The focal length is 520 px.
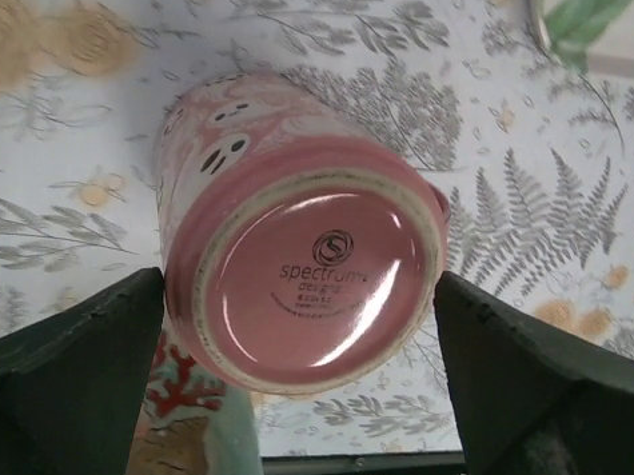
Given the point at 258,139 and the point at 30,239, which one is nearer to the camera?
the point at 258,139

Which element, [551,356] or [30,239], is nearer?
[551,356]

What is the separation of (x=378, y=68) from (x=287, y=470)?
0.866 ft

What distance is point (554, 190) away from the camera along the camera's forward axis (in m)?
0.312

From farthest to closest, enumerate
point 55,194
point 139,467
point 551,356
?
point 55,194 → point 139,467 → point 551,356

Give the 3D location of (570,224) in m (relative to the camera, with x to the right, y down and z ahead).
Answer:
(0.159, -0.008, 0.329)

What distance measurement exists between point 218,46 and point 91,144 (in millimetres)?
71

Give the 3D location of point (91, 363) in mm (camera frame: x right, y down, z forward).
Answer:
(-43, 24, 98)

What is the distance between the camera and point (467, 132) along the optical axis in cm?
27.8

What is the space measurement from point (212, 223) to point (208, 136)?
48 millimetres

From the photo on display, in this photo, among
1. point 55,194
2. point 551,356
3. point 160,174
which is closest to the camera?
point 551,356

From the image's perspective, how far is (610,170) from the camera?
0.319 meters

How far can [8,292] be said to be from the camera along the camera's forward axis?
0.243 m

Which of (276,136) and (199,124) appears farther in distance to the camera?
(199,124)

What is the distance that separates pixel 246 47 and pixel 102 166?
0.275ft

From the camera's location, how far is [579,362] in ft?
0.271

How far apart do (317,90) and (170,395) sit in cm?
14.9

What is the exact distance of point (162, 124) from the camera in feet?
0.752

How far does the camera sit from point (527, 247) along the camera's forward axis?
327 millimetres

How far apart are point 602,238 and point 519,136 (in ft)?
0.353

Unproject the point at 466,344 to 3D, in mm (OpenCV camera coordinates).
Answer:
(34, 24, 120)

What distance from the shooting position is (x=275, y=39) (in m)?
0.227

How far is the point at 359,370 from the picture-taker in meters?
0.162
